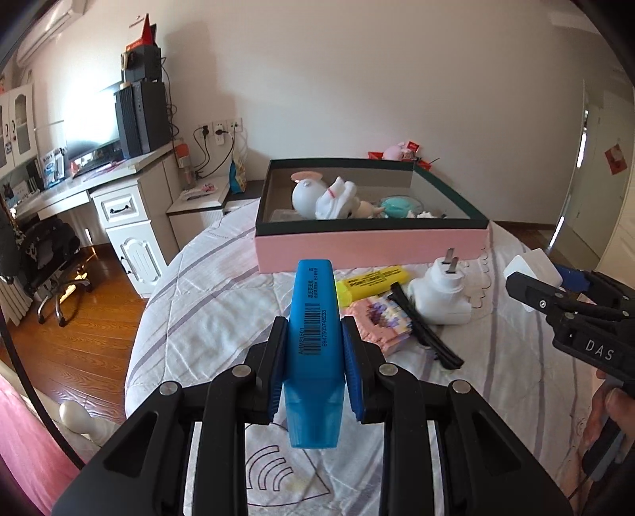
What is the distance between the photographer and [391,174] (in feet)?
1.44

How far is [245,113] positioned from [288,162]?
1026mm

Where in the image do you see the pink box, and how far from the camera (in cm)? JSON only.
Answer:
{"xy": [369, 246], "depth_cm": 25.1}

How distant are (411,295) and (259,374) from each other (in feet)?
0.58

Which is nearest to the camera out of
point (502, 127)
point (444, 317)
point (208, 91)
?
point (444, 317)

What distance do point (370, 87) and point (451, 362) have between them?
1.46 meters

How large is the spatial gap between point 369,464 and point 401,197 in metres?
0.33

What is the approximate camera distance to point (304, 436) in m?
0.08

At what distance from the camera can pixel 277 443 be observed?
0.12 meters

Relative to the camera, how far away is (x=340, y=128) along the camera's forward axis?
1.26 m

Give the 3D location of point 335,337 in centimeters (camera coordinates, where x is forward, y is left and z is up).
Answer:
(10.7, -1.1, -3.5)

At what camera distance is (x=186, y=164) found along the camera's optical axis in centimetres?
115.4

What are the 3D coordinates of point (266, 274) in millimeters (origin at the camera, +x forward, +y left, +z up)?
(259, 48, -14)

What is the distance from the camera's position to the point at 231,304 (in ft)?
0.72

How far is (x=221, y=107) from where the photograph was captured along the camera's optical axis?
1.10 metres

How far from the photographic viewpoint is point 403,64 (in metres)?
1.03

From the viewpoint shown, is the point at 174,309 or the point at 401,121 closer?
the point at 174,309

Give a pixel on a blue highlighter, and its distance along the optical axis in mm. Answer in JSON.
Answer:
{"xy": [314, 341], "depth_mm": 105}

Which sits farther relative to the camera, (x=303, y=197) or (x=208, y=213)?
(x=208, y=213)
